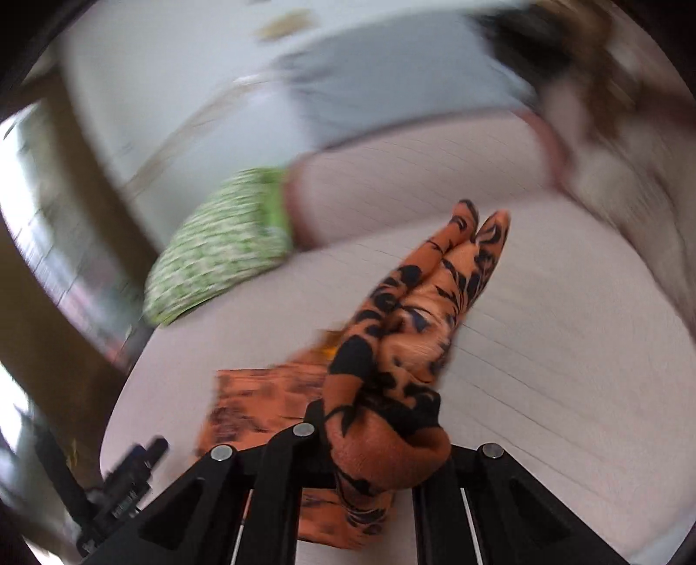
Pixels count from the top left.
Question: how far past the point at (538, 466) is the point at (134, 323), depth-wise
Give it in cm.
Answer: 76.6

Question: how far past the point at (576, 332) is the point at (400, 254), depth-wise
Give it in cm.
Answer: 27.1

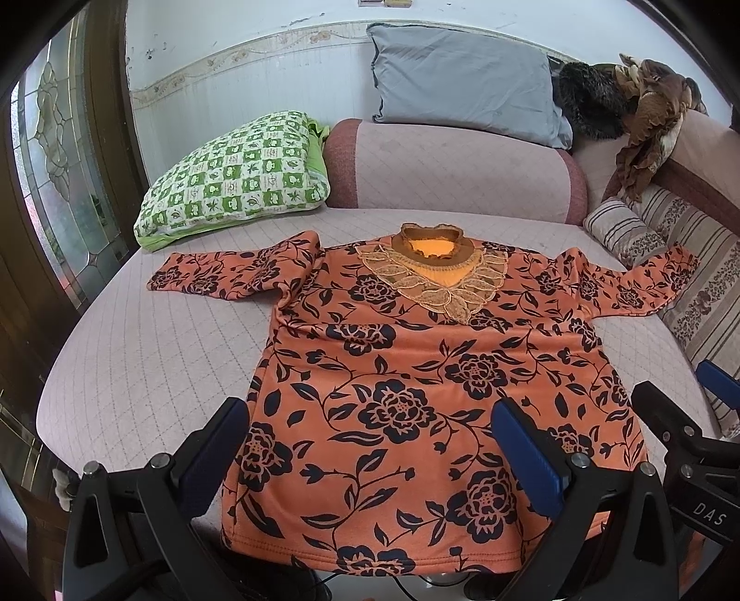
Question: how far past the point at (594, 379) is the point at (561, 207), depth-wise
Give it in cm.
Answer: 35.8

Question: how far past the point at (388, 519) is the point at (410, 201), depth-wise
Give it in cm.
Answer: 48.1

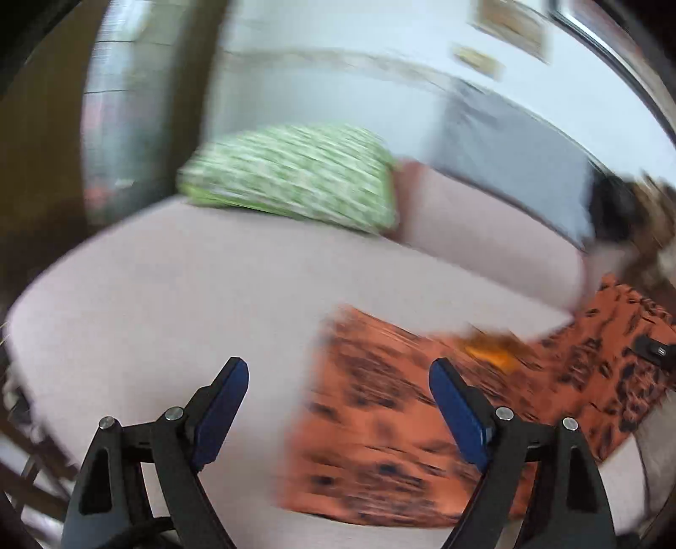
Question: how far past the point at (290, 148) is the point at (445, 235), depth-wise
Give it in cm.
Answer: 9.6

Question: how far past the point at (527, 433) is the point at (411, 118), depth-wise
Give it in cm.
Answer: 69.2

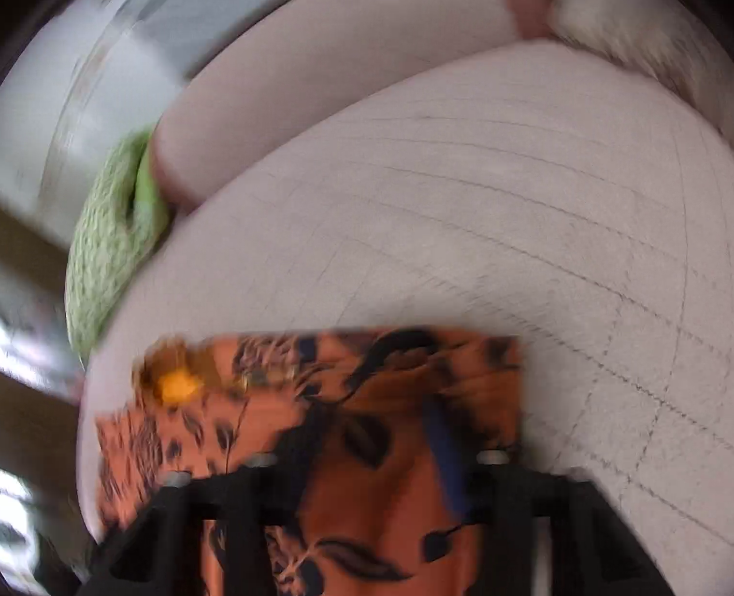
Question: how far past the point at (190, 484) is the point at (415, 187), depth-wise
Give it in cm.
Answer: 13.0

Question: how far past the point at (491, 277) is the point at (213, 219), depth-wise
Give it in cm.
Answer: 26.3

